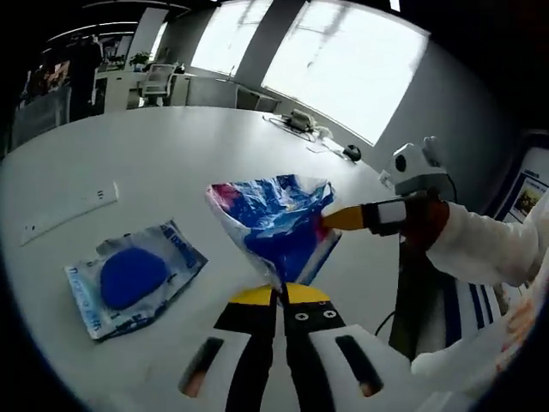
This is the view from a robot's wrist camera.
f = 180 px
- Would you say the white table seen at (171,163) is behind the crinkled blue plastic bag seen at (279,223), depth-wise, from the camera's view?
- yes
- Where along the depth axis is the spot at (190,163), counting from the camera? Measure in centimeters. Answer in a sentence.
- It's 41.8 centimetres away.
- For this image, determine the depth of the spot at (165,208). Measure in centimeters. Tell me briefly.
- About 28.6 centimetres from the camera.
